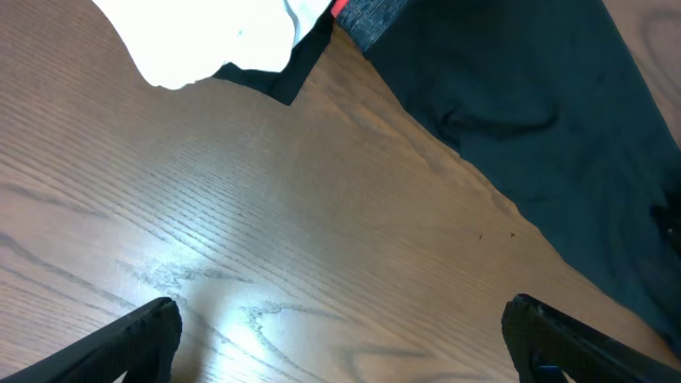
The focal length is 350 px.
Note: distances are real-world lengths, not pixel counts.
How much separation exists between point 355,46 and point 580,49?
0.229 metres

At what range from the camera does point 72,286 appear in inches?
12.50

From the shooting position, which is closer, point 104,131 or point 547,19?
point 104,131

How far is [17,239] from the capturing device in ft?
0.994

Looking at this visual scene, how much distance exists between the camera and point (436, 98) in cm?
32.9

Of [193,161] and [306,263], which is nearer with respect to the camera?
[193,161]

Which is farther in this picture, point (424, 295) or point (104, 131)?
point (424, 295)

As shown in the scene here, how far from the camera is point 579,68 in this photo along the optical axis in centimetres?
34.9

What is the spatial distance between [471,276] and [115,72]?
0.399 metres

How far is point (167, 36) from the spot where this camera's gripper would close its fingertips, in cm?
24.7

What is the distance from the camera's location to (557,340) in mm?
73

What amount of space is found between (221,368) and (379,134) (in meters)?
0.289

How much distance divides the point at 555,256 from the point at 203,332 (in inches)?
15.54

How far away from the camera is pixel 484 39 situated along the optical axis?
0.328 meters

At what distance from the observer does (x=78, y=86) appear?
28.8 centimetres

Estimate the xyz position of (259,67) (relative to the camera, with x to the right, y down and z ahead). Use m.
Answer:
(-0.064, -0.094, 0.261)

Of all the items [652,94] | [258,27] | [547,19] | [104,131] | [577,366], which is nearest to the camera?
[577,366]

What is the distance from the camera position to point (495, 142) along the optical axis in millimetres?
348

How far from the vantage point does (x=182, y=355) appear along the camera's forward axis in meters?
0.347

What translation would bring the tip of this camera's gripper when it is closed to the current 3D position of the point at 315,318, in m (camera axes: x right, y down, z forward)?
(-0.029, 0.099, 0.267)

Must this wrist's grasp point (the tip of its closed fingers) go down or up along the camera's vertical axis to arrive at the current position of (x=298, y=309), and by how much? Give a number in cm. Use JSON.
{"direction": "down", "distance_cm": 8.7}

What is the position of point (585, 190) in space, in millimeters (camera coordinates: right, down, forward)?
(266, -1, 377)

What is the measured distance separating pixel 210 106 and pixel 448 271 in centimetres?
29.3

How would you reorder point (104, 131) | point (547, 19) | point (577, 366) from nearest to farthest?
point (577, 366) → point (104, 131) → point (547, 19)

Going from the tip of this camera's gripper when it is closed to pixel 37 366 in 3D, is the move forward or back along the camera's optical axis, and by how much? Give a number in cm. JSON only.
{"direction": "back", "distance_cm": 3.6}

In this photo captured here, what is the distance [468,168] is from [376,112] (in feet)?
0.376

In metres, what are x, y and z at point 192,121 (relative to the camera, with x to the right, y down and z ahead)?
(-0.136, -0.063, 0.308)
